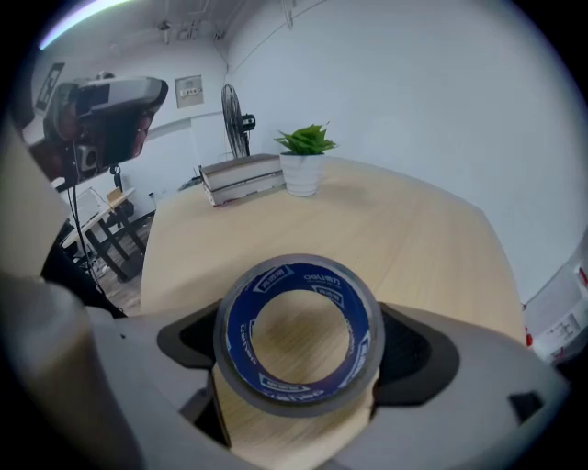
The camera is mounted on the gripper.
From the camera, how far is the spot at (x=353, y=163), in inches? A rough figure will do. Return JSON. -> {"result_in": 28}
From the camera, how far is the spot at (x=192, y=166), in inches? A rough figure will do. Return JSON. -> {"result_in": 80}
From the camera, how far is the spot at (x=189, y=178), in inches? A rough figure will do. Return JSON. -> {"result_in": 82}
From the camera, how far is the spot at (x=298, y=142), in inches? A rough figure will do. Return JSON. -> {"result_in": 10}
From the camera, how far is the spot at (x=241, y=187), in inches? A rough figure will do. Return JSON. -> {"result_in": 14}
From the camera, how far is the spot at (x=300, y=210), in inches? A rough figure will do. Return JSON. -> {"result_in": 11}
